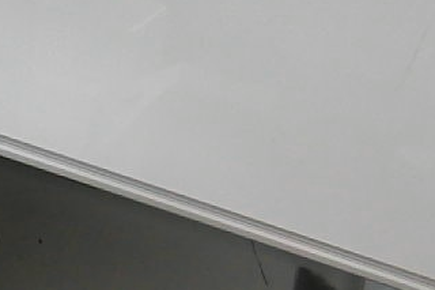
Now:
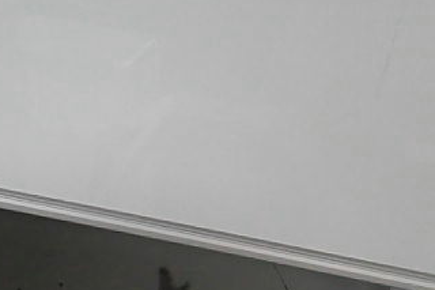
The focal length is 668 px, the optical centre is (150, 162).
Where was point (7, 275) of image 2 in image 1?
out of view
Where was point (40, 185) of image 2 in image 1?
[38, 137]
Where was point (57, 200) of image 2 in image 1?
[54, 154]
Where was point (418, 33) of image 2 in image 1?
out of view
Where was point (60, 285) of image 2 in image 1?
[39, 242]
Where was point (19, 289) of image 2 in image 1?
out of view
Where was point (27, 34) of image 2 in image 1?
out of view
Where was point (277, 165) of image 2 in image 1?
[281, 146]
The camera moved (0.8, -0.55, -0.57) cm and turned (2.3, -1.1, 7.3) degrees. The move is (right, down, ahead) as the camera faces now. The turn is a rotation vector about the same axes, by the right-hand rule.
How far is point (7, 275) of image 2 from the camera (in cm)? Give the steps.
In image 1: out of view, so can't triangulate
Estimated depth ≈ 113.4 cm
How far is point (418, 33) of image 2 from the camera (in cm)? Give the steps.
In image 1: out of view, so can't triangulate
Estimated depth ≈ 34.2 cm
